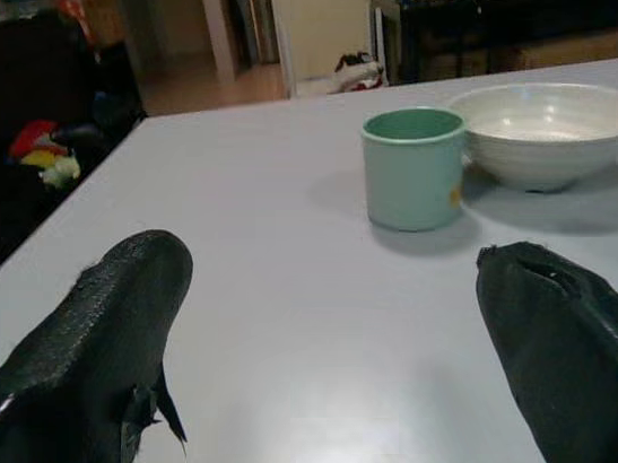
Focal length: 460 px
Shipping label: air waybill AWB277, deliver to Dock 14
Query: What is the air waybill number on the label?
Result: AWB277
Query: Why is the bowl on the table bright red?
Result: The bowl isn't red; it is white or off-white.
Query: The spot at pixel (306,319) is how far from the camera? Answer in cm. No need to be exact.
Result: 31
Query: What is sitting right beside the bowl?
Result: A pale green cup is next to the bowl.
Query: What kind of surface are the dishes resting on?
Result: They are resting on a smooth, white tabletop.
